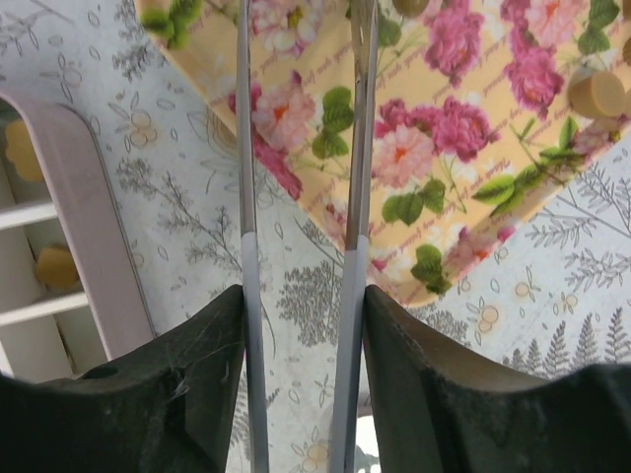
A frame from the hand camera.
the flowered tray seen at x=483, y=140 lateral side relative to the gripper ... right
the flowered tray z distance from camera ... 22.8 cm
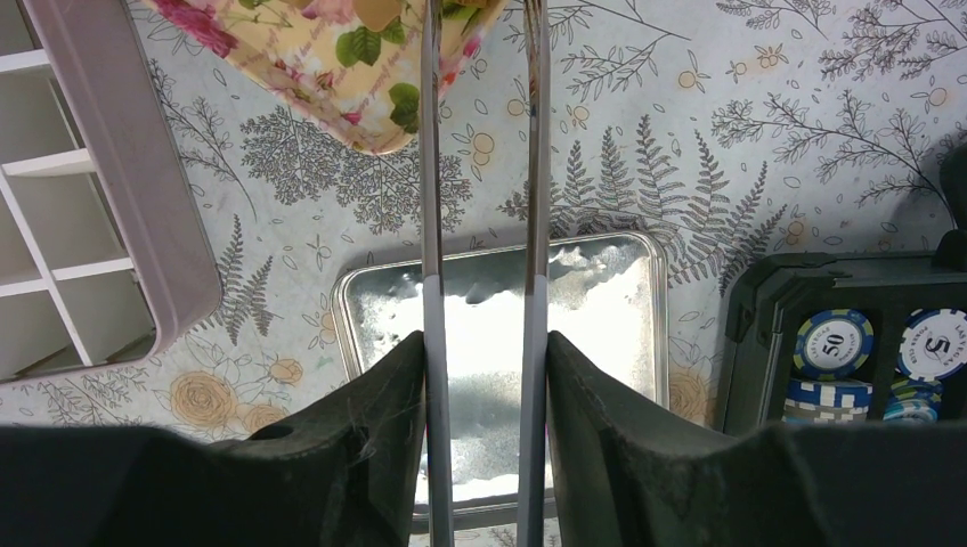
the flowered tray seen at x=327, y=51 lateral side relative to the gripper ... left
the flowered tray z distance from camera ... 23.7 cm
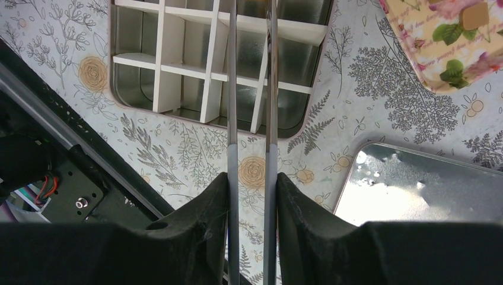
the flowered tray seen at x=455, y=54 lateral side relative to the gripper ... right
the flowered tray z distance from camera ... 23.0 cm
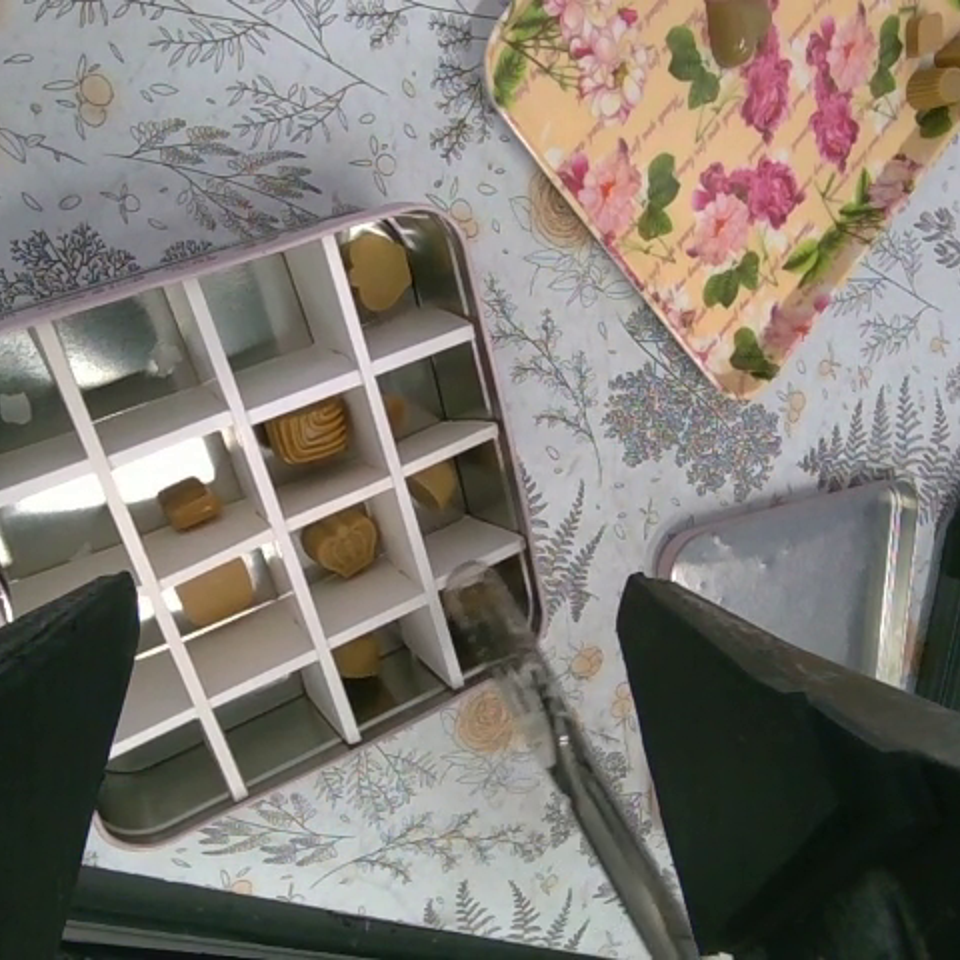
the flowered tray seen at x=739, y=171 lateral side relative to the gripper ... right
the flowered tray z distance from camera ... 39.2 cm
